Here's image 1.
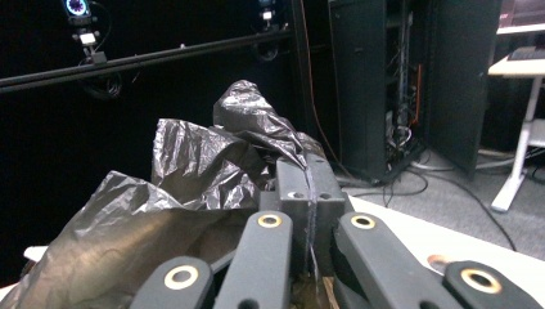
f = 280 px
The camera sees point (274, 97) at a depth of 1.55 m.
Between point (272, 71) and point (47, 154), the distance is 1.06 m.
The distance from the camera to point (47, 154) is 0.98 m.
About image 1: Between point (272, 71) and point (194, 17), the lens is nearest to point (194, 17).
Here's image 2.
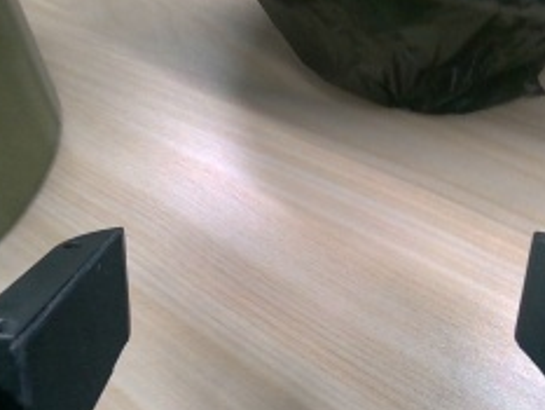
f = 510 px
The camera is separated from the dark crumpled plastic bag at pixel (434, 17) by 0.17 m.
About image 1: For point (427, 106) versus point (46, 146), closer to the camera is point (46, 146).
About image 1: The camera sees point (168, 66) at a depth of 1.16 m.
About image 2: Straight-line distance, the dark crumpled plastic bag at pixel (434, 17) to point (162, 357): 0.14 m.
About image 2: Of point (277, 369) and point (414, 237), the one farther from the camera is point (414, 237).
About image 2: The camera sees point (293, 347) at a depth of 0.15 m.
